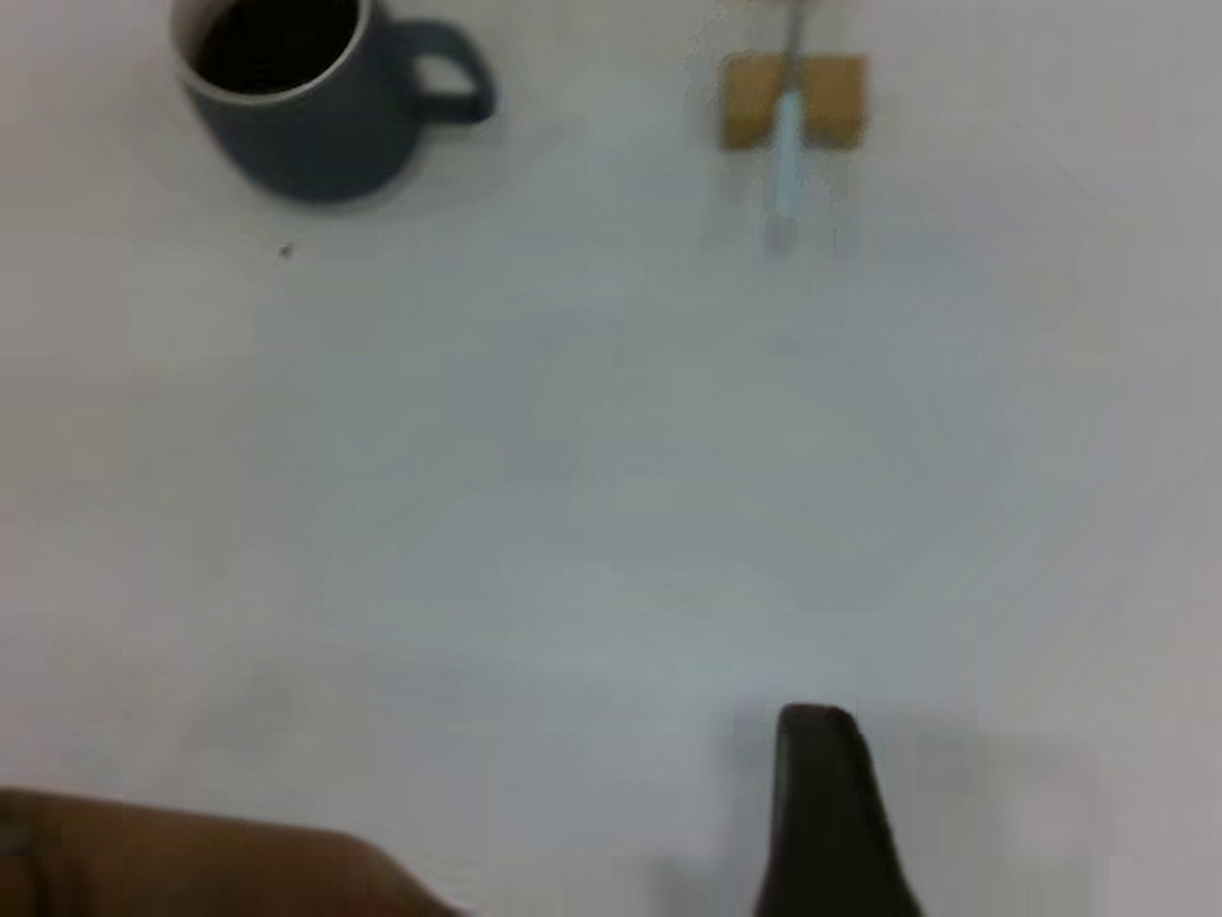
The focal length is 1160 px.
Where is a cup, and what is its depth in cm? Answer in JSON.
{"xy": [316, 96], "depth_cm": 44.9}
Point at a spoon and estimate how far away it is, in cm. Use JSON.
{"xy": [785, 163], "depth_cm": 47.8}
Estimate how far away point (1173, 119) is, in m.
0.518
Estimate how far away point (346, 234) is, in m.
0.519
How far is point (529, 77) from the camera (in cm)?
53.5
